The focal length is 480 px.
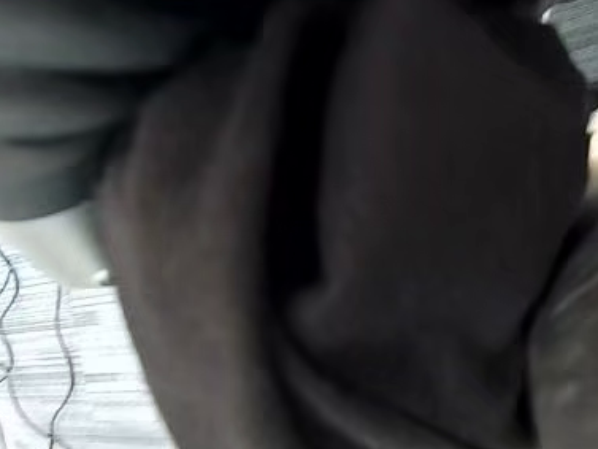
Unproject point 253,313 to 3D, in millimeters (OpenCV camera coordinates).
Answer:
(-5, 11, 57)

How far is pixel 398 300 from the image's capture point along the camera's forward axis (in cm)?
5.7

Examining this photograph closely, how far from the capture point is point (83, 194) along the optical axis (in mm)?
79

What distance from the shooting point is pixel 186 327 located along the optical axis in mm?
63

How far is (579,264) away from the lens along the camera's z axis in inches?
2.35

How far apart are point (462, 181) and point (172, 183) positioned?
37 millimetres

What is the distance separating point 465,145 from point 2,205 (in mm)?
70

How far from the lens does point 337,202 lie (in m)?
0.056

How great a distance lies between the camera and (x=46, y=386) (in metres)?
1.023

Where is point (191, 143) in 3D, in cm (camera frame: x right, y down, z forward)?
(-1.3, -1.0, 6.3)

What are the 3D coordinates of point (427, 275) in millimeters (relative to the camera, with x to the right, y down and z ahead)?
(16, 6, 57)

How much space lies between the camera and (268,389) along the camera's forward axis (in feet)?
0.188

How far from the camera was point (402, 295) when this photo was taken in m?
0.057

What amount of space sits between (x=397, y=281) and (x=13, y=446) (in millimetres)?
1252

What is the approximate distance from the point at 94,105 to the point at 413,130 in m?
0.041

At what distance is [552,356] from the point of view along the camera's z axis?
59mm

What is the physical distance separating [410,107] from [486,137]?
1.1cm
